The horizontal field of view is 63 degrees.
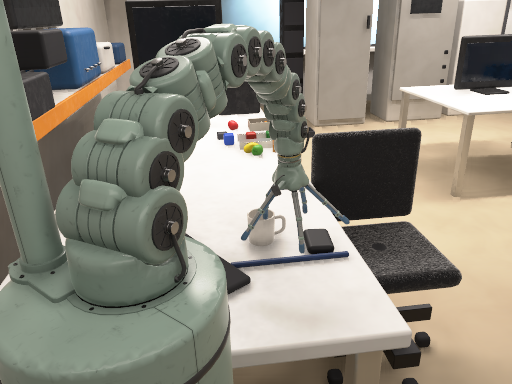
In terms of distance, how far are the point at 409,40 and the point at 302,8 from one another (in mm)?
1436

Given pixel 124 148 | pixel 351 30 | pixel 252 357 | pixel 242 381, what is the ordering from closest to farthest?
1. pixel 124 148
2. pixel 252 357
3. pixel 242 381
4. pixel 351 30

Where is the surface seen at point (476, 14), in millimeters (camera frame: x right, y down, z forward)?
(2836, -2283, 5363)

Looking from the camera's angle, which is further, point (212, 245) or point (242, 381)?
point (242, 381)

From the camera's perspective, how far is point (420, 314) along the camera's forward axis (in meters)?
1.807

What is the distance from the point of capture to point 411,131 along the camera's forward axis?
1.690m

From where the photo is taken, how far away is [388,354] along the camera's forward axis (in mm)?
1611

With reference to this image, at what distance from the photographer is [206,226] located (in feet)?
4.557

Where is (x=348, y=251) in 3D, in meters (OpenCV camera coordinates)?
(0.271, 0.174, 1.219)

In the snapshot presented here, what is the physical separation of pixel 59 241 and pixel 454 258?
2490 mm

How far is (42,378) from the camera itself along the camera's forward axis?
1.348 ft

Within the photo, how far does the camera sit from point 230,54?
24.07 inches

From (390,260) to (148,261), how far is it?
126.8 cm

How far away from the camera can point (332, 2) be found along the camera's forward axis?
489.7 centimetres

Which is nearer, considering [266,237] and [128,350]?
[128,350]

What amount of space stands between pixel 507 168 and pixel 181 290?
4.215m

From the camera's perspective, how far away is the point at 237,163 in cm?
196.6

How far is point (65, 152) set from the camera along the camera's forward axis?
10.478 feet

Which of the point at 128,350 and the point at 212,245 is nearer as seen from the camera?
the point at 128,350

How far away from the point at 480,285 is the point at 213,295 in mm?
2229

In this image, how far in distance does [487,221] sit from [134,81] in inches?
120.13

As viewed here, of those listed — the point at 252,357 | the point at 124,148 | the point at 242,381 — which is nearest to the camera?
the point at 124,148

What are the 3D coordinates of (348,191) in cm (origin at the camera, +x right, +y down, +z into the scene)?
(38.8, -0.2, 174.9)
